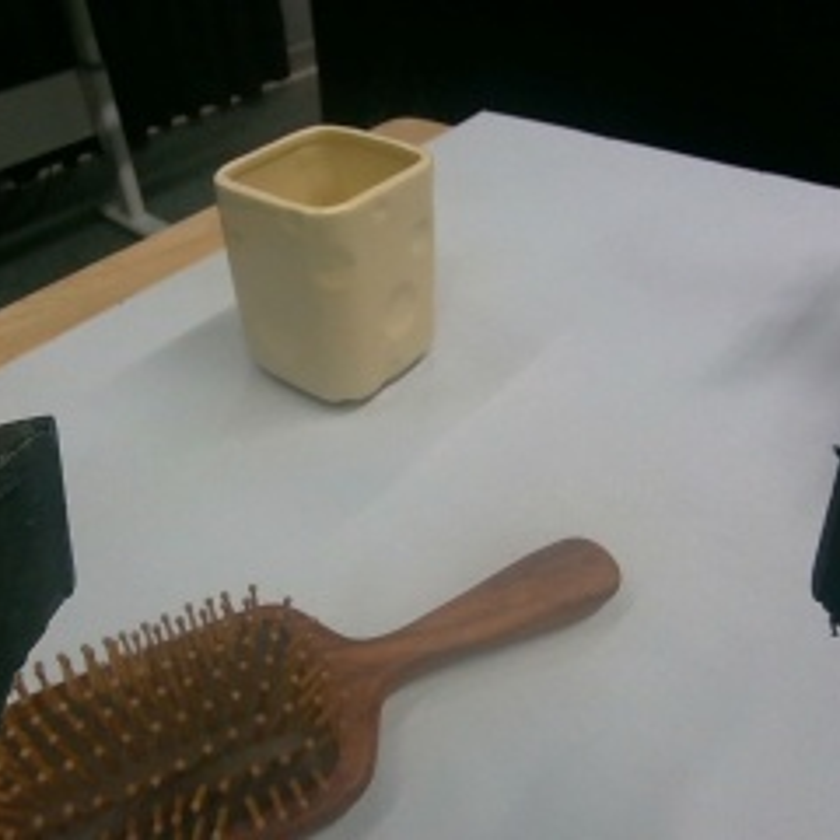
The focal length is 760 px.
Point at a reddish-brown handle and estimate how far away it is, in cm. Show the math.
Location: (565, 579)
Edge pixels: (370, 678), (611, 557)
Apparent size = sqrt((611 - 370)^2 + (678 - 557)^2) = 270 px
Physical size: about 10.2 cm
Depth = focal length * physical size / apparent size = 760 * 10.2 / 270 = 28.7 cm
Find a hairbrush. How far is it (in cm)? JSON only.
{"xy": [197, 736], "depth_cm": 23.3}
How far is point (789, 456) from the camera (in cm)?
34.7
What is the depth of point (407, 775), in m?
0.251
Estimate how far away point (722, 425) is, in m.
0.366
